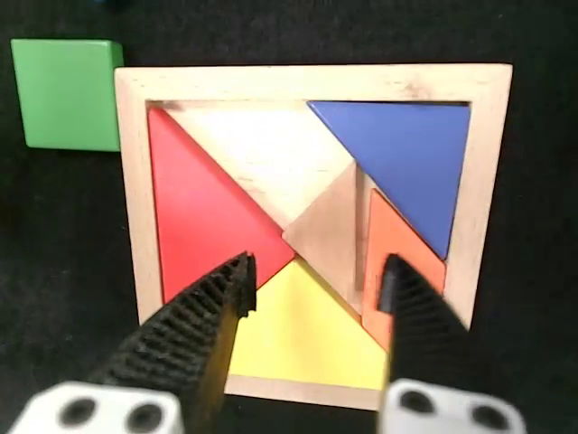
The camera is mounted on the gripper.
* **depth reading for the wooden tray near (312,80):** 127 mm.
* **depth to pixel (444,178):** 127 mm.
* **Euclidean distance pixel (107,292) to pixel (438,359):** 131 mm.
* **straight-line distance pixel (41,252) to the wooden tray near (312,80):** 127 mm.
* **pixel (560,195) depth estimate:** 129 mm.
* **pixel (560,195) to pixel (573,185) straight line:** 5 mm.
* **pixel (41,252) camera distance:** 166 mm.
